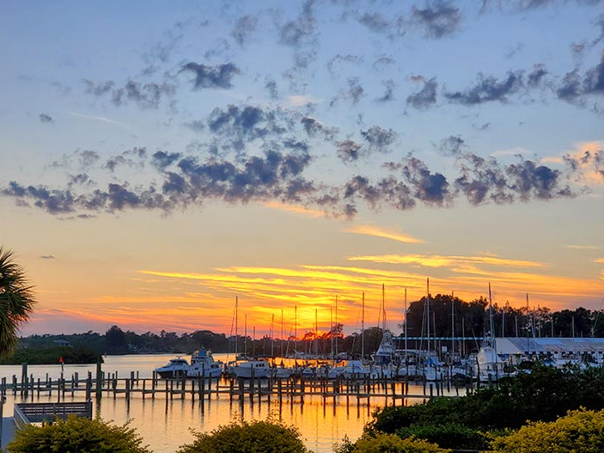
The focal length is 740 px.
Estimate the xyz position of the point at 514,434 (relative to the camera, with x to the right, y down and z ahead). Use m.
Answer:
(4.18, 4.09, 14.51)

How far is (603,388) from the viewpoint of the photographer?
2221cm

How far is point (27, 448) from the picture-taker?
45.3 feet

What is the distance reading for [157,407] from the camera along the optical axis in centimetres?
7233

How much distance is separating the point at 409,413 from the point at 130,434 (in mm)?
10479

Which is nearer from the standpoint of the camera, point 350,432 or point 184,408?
point 350,432

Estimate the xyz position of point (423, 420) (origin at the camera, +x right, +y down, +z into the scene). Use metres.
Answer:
(3.51, 5.62, 21.32)

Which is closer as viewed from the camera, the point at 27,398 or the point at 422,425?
the point at 422,425

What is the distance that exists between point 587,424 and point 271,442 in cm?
587

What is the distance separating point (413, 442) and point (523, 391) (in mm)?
10338

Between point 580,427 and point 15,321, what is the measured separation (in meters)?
14.6

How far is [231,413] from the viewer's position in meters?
67.9

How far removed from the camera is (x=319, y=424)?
59036 millimetres

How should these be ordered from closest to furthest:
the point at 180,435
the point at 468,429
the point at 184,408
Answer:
the point at 468,429 → the point at 180,435 → the point at 184,408

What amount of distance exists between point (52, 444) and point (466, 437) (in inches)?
395

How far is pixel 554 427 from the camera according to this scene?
44.8 feet

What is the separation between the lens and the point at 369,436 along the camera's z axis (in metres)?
15.5

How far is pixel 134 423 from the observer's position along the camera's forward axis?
196ft

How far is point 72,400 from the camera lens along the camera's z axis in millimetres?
78055

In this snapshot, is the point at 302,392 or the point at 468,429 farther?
the point at 302,392

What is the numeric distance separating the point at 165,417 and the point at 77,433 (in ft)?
171

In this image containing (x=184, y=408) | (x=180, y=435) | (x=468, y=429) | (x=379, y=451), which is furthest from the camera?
(x=184, y=408)

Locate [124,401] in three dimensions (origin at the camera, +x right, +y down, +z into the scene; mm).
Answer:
(-18553, 18280, 76760)
